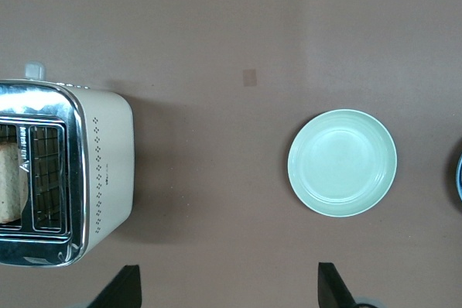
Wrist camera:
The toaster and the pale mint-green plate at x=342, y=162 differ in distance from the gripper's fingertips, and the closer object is the toaster.
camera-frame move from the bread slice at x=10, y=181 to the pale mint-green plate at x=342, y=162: 486 mm to the right, 23 mm up and 172 mm forward
